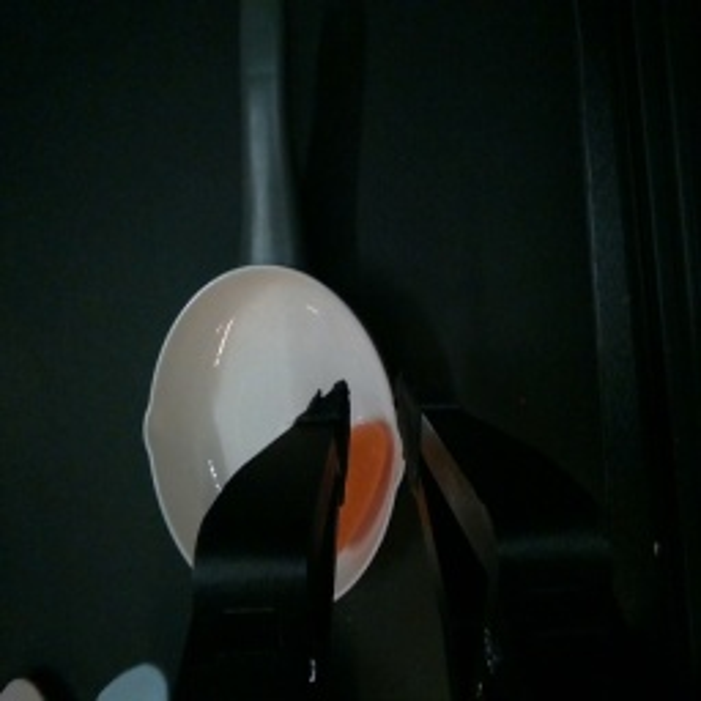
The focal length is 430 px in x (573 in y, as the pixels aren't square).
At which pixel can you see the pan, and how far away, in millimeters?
(247, 384), 201 millimeters

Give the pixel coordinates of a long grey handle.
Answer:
[264,124]

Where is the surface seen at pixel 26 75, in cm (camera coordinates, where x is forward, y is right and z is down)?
(25.2, -19.3, -12.1)

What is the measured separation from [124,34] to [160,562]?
0.22m

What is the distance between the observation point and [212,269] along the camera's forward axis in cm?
22.4

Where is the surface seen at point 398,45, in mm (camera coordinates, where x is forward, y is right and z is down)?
(193, 21, -102)

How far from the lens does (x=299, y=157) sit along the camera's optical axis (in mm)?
208

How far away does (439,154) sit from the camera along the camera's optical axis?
19.0 centimetres

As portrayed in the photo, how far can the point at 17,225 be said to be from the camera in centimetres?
25.9

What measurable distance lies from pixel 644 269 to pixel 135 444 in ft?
0.85

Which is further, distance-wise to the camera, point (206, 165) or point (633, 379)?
point (206, 165)

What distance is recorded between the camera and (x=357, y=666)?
211mm

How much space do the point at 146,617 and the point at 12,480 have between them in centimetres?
11.3

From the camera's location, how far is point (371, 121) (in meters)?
0.20

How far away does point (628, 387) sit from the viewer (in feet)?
0.57

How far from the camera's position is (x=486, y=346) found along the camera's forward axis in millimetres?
188

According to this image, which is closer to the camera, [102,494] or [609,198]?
[609,198]

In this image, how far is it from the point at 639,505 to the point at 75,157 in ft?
1.03
